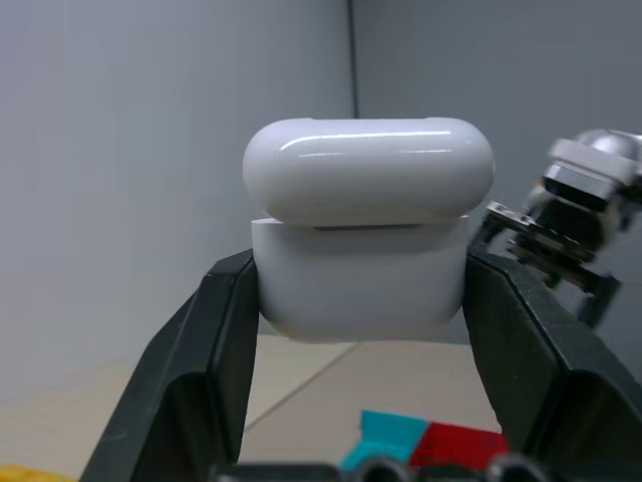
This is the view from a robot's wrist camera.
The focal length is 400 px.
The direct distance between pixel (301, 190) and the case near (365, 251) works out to 2.2 centimetres.
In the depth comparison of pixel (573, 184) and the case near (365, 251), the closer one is the case near (365, 251).
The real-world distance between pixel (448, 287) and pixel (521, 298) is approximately 1.9 centimetres.
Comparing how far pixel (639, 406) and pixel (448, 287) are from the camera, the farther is pixel (448, 287).
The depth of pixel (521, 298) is 6.9 centimetres.
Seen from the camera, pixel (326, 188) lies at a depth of 7.4 centimetres.
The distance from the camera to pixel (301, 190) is 7.3 centimetres.
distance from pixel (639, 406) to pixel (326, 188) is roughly 5.9 centimetres
